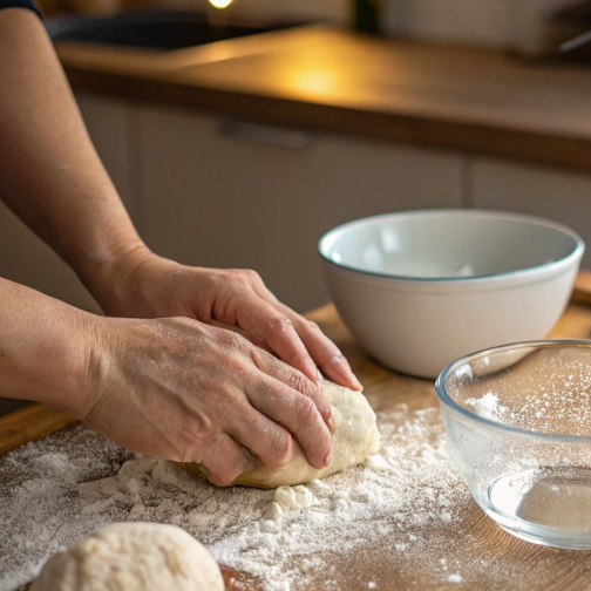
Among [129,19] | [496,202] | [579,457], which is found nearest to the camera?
[579,457]

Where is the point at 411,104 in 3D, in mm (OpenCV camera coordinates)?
(206, -340, 1924)

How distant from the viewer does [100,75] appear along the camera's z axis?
89.6 inches

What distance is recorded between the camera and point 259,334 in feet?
3.11

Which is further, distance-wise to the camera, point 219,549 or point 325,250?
point 325,250

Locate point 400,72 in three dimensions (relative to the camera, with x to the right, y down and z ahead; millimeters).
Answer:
(217, -461, 2226)

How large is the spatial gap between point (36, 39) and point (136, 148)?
1.11m

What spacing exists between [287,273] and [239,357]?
1.32 meters

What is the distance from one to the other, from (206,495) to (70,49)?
179cm

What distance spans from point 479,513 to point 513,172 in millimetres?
1091

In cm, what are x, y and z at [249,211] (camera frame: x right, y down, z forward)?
(-9, -17, 217)

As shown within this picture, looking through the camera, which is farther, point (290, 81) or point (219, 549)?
point (290, 81)

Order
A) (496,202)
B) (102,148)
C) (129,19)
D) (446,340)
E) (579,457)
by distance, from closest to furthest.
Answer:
(579,457) < (446,340) < (496,202) < (102,148) < (129,19)

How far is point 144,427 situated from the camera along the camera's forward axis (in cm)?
81

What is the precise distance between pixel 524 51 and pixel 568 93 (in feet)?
1.17

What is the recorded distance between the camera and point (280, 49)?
8.10ft

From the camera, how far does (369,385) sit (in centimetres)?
104

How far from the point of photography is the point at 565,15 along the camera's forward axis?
2.27 m

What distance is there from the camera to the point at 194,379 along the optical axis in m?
0.82

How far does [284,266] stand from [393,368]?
43.2 inches

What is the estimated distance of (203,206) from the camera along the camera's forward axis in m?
2.24

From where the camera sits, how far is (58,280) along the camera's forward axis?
2.02m

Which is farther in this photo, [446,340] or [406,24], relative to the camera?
[406,24]
